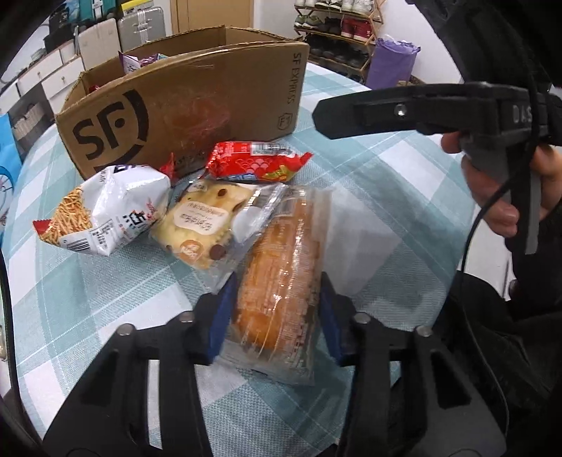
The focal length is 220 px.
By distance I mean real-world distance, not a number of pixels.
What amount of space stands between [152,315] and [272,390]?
110 mm

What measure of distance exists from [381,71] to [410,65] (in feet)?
0.924

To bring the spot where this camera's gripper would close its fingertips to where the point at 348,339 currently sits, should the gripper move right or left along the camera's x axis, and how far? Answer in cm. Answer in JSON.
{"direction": "right", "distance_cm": 2.8}

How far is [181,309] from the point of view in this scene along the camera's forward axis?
0.492 ft

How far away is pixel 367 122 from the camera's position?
0.313 feet

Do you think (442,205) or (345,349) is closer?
(345,349)

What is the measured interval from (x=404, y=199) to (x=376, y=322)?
211 millimetres

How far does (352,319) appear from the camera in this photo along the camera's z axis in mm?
76

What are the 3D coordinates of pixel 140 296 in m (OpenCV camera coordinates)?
(-0.115, 0.066, 0.151)

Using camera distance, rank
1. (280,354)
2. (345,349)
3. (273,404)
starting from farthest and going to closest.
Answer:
(273,404)
(280,354)
(345,349)

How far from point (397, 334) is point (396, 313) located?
0.112 m

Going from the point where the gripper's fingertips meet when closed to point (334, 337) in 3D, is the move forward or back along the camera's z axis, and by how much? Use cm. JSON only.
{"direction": "back", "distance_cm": 5.7}

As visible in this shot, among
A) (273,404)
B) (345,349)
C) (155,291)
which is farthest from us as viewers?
(155,291)

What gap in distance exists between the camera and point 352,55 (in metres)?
1.532

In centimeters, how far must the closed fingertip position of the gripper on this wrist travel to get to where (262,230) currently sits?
3.0

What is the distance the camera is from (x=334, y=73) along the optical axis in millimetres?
490

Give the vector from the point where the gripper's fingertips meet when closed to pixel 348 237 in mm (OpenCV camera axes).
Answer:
(71, -19, 68)

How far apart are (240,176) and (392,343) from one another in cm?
16.4

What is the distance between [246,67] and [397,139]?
0.921 ft

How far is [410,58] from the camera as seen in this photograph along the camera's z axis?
1093 millimetres

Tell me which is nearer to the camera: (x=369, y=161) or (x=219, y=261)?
(x=219, y=261)

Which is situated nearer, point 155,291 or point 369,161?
point 155,291

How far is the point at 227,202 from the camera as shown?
157mm

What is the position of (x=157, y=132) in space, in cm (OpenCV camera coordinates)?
(-10.6, -7.9, 16.4)

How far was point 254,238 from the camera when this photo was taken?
0.129 metres

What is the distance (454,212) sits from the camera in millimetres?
229

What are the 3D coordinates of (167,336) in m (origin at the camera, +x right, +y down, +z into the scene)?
(-0.039, 0.042, 0.063)
